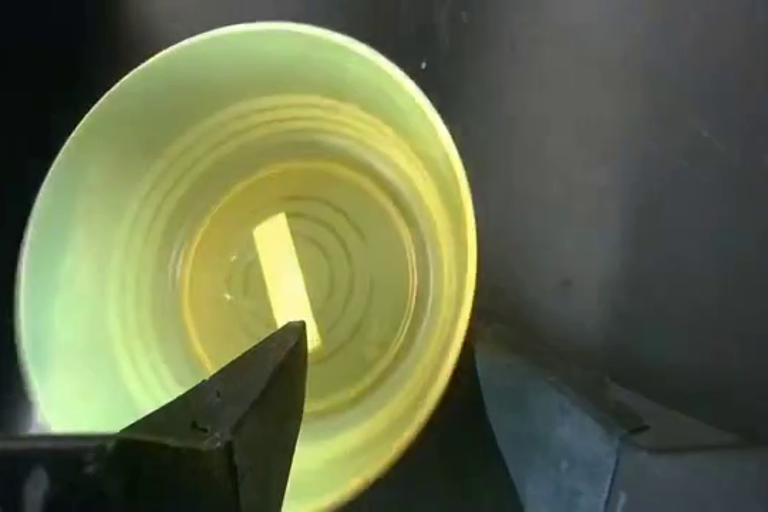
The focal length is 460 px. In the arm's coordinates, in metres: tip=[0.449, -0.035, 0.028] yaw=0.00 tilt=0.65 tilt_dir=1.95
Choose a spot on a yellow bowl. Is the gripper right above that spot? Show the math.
Yellow bowl: pixel (248, 256)
Where the gripper would land: (409, 346)
Gap right in the image ~ -0.054 m
Gap up in the image ~ 0.031 m
Image right, in the arm's axes = (cos(yaw), sin(yaw)) = (cos(0.00), sin(0.00)) = (1.000, 0.000)
Image up, in the arm's axes = (-sin(yaw), cos(yaw)) = (0.000, 1.000)
Move = gap right * image right + gap up * image up = -0.054 * (1.000, 0.000) + 0.031 * (0.000, 1.000) = (-0.054, 0.031) m
New position = tip + move = (0.449, -0.035) + (-0.054, 0.031) = (0.395, -0.004) m
Length of the move = sqrt((-0.054)**2 + 0.031**2) = 0.062 m
Lined up (within 0.02 m)? 0.062 >= 0.02, so no
